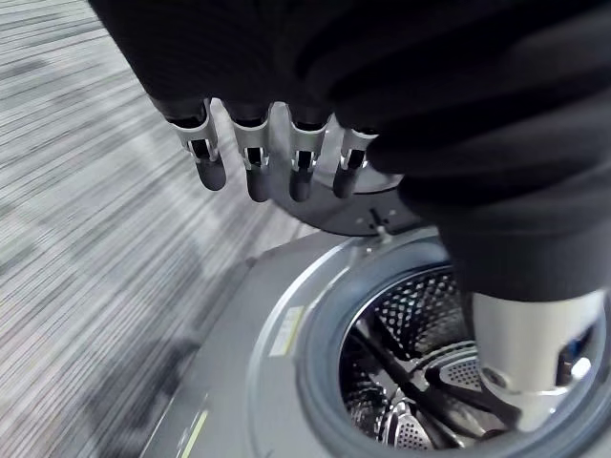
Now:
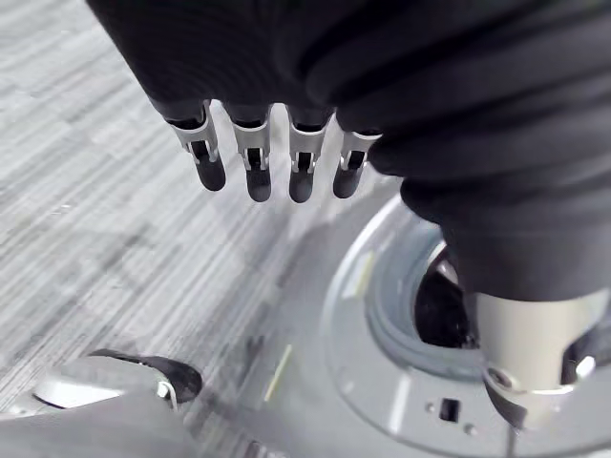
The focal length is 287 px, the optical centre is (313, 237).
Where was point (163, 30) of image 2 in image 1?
on the gripper
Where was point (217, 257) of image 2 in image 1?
[98, 311]
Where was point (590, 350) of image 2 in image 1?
on the gripper
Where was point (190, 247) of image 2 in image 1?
[59, 297]
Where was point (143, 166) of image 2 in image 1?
[5, 179]
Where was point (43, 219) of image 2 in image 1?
out of view
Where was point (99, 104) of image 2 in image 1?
out of view
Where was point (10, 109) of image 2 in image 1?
out of view
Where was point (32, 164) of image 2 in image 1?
out of view
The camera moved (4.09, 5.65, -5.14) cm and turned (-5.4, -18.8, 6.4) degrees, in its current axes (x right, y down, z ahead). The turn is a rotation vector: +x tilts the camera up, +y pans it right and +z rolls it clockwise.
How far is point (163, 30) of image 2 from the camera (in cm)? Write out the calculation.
In image 1: it moves with the camera, so can't triangulate
Estimated depth: about 6.3 cm
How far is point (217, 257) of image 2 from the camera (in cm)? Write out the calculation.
In image 1: (98, 311)
Lens distortion: small
Corrected for the turn = (98, 311) rotated by (5.4, 18.8, -6.4) degrees = (228, 288)
Shift in y = 288 - 257 = 31 px
Pixels from centre = 288 - 237 = 51 px
Depth = (focal length * move down - pixels from centre * move ahead) / shift = (287 * 5.65 - 51 * (-5.14)) / 31 = (1621.55 - (-262.14)) / 31 = 1883.69 / 31 = 60.8 cm
